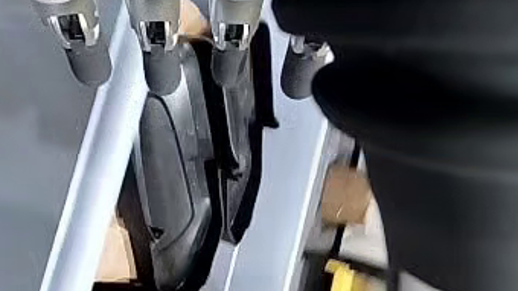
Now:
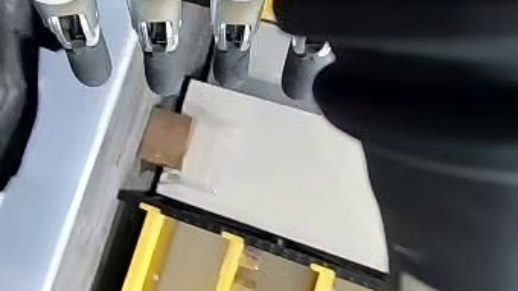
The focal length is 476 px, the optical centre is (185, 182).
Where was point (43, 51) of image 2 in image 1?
[264, 131]
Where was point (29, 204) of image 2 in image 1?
[259, 253]
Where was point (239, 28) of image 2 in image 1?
on the gripper
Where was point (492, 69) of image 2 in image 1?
on the gripper
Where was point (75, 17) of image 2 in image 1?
on the gripper
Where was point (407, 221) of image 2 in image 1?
on the gripper
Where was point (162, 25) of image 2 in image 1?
on the gripper
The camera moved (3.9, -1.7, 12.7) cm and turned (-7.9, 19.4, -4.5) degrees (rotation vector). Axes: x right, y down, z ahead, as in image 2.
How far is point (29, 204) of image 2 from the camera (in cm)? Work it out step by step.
Same point in image 1: (259, 253)
Lens distortion: small
Corrected for the turn = (259, 253) rotated by (7.9, -19.4, 4.5) degrees = (93, 186)
Disparity in x = 93 - 29 = 64 px
Pixels from centre = 93 - 185 = -92 px
Depth = (focal length * move right - pixels from centre * move ahead) / disparity = (476 * 3.9 - (-92) * 12.7) / 64 = (1856.4 - (-1168.4)) / 64 = 3024.8 / 64 = 47.3 cm
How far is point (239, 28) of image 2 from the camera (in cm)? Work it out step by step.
Same point in image 1: it moves with the camera, so can't triangulate
Estimated depth ≈ 15.8 cm
